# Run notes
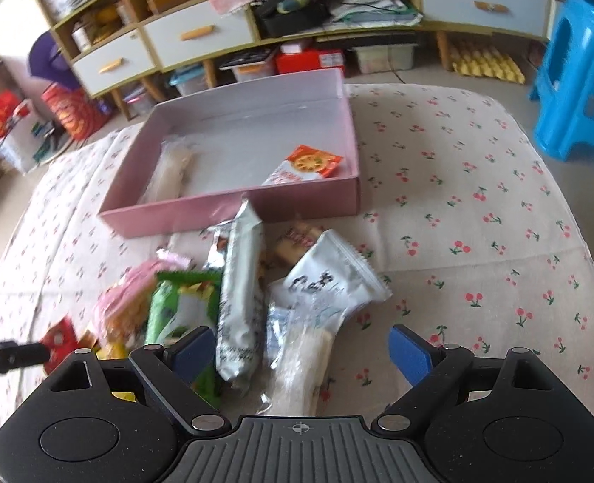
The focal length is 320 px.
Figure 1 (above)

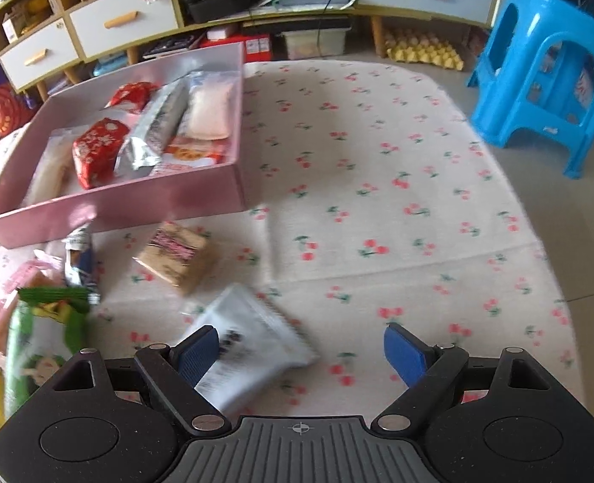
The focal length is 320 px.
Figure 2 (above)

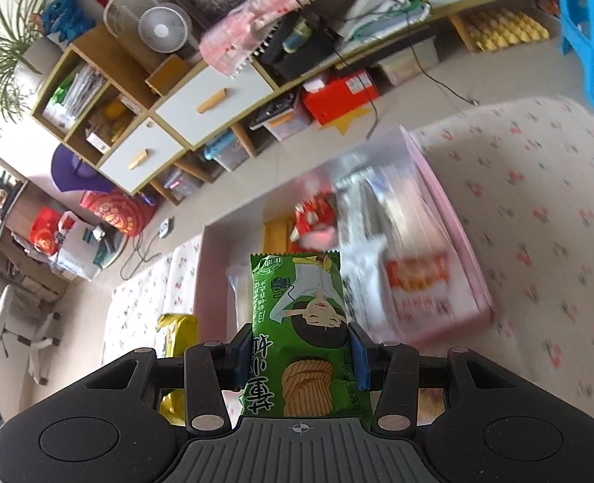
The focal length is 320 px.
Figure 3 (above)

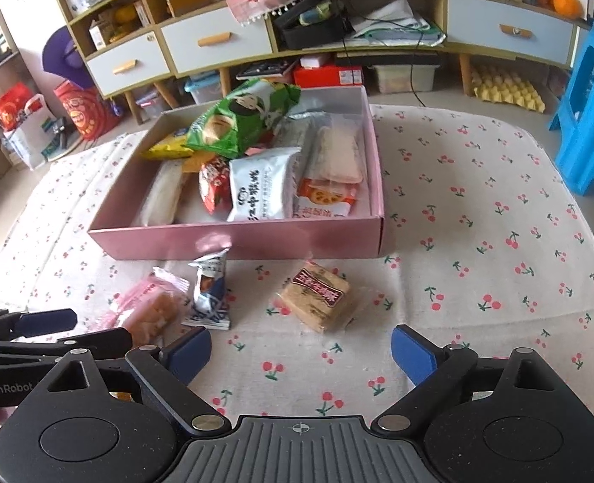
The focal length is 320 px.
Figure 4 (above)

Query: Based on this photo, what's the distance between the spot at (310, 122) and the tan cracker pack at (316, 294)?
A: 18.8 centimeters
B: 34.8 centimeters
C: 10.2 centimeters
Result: A
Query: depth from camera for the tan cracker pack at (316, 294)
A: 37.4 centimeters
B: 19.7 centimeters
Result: B
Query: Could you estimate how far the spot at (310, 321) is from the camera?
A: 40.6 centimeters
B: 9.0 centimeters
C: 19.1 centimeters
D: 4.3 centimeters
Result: C
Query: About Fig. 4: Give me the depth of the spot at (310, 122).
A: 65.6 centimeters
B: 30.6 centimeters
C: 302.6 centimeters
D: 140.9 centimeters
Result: B
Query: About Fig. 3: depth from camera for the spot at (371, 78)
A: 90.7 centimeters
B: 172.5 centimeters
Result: A
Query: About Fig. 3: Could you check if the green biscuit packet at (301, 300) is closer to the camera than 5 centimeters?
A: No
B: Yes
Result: A
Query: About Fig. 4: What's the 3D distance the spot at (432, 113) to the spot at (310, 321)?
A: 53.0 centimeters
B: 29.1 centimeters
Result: B
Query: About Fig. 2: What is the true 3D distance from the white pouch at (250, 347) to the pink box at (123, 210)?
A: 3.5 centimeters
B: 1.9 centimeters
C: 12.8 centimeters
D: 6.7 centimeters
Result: C
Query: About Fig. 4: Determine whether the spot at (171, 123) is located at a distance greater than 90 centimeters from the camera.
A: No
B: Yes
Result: A
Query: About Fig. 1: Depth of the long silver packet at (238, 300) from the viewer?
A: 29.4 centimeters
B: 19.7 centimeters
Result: B
